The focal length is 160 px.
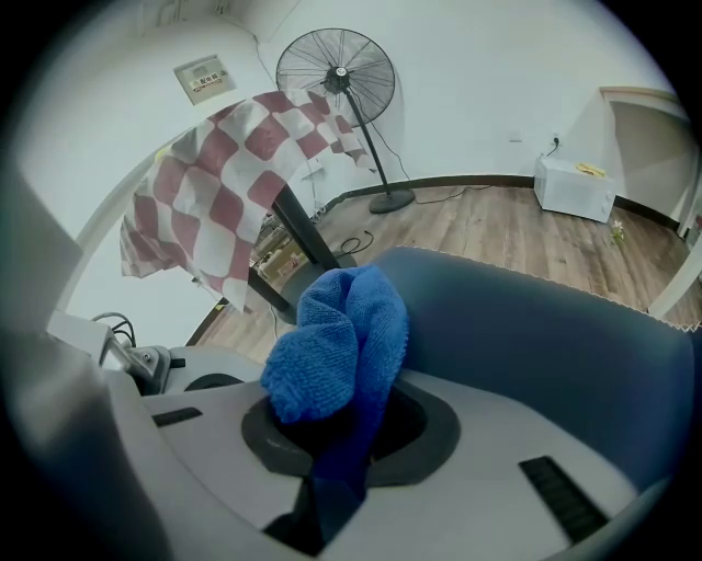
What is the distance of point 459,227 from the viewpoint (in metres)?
0.82

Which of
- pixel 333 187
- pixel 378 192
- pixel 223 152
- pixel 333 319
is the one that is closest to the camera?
pixel 333 319

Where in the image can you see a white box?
(576,186)

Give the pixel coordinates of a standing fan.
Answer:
(333,78)

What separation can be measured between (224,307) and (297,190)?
149.1 cm

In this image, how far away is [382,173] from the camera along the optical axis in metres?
1.25

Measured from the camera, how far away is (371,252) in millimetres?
992

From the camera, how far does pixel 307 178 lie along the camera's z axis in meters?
1.66

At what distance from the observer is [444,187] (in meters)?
1.19

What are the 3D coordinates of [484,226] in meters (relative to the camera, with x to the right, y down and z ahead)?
(0.686, -0.295, 0.740)

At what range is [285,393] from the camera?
6.0cm

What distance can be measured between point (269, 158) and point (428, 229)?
88.9cm

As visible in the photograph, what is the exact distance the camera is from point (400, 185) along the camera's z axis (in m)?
1.45

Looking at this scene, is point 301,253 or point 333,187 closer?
point 301,253

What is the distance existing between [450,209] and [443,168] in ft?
1.61

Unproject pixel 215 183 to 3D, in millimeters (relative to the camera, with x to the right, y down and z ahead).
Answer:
(-251, -174, 217)

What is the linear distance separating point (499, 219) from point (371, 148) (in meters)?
1.03

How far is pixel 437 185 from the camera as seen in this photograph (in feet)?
4.09

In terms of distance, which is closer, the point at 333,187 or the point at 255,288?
the point at 255,288

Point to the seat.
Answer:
[528, 340]

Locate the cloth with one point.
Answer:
[333, 340]
